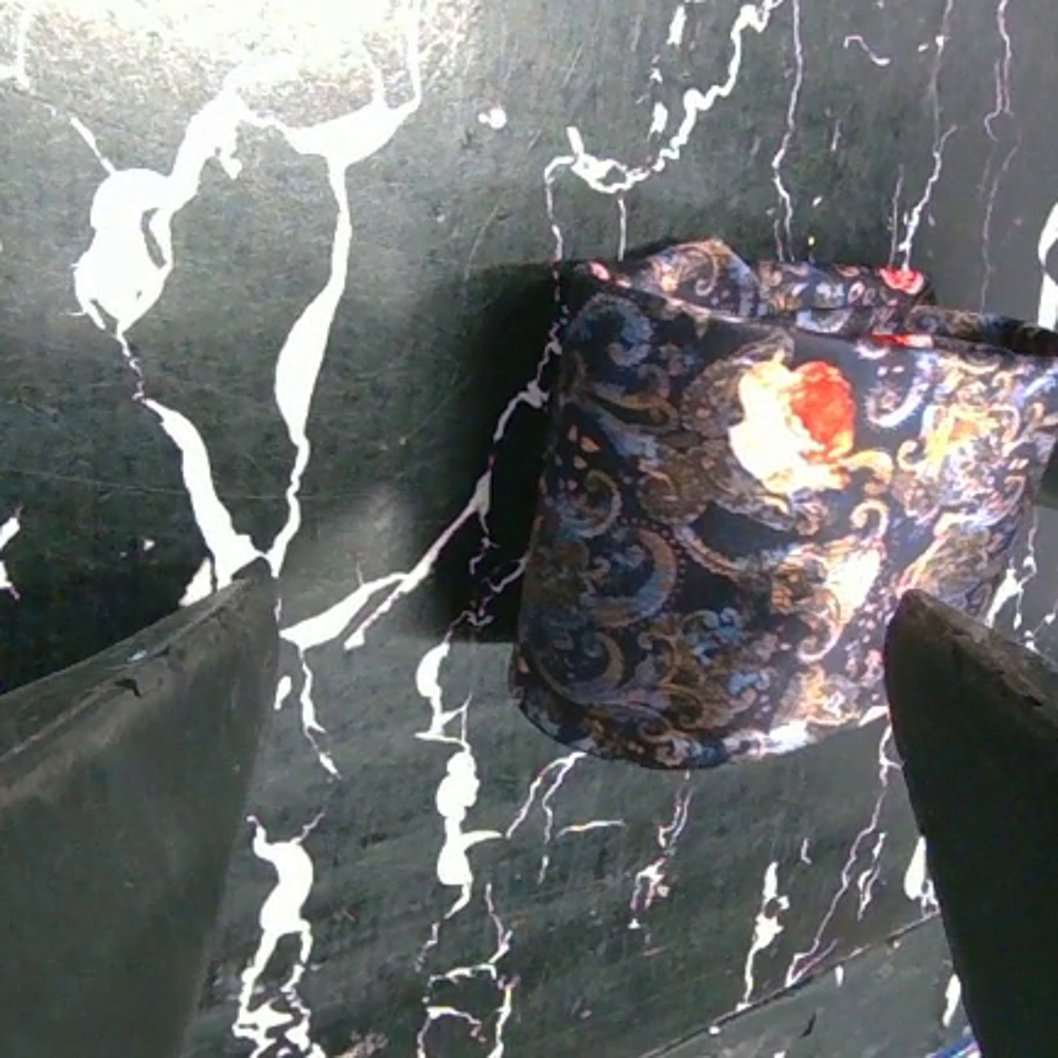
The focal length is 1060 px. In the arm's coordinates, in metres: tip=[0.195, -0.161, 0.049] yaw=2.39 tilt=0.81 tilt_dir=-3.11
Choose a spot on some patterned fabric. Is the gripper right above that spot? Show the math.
Patterned fabric: at (805, 423)
Where the gripper would land: (447, 528)
Gap right in the image ≈ 0.028 m
Gap up in the image ≈ 0.026 m
Image right, in the arm's axes = (cos(yaw), sin(yaw)) = (cos(2.39), sin(2.39)) = (-0.731, 0.683)
Image up, in the arm's axes = (-sin(yaw), cos(yaw)) = (-0.683, -0.731)
Move = gap right · image right + gap up · image up = 0.028 · (-0.731, 0.683) + 0.026 · (-0.683, -0.731) = (-0.038, 0.000) m
Goal = tip + move = (0.195, -0.161) + (-0.038, 0.000) = (0.157, -0.161) m
Length of the move = √((-0.038)² + 0.000²) = 0.038 m
Lined up (within 0.02 m)? 0.038 ≥ 0.02, so no
